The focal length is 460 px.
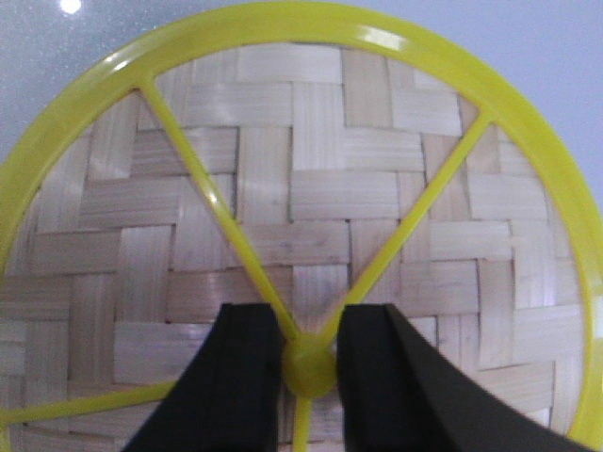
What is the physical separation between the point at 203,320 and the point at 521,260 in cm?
10.0

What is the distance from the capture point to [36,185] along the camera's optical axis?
0.143m

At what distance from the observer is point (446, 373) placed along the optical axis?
0.082 m

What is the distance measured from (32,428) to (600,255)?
187 millimetres

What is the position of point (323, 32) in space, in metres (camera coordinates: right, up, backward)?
(0.008, 0.059, -0.150)

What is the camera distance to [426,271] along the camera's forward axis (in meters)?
0.138

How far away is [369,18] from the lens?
0.152 meters

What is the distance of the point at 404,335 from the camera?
0.095m

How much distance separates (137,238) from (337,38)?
88 millimetres

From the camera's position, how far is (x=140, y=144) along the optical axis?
0.140 m

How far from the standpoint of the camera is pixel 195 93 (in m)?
0.142

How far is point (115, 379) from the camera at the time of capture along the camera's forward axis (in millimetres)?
133

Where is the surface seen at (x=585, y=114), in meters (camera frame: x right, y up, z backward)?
(0.112, 0.039, -0.182)

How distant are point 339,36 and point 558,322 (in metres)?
0.116

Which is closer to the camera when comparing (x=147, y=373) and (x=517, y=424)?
(x=517, y=424)

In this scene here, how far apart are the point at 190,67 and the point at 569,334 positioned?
0.487 feet

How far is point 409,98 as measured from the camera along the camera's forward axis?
149mm

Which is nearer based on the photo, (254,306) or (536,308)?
(254,306)

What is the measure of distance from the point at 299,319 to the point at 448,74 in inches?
3.65

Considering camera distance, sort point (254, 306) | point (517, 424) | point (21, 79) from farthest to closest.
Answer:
point (21, 79), point (254, 306), point (517, 424)

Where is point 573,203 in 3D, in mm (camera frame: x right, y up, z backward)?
(91, 4, -156)

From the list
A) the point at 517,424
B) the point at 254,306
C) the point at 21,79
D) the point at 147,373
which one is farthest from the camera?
the point at 21,79
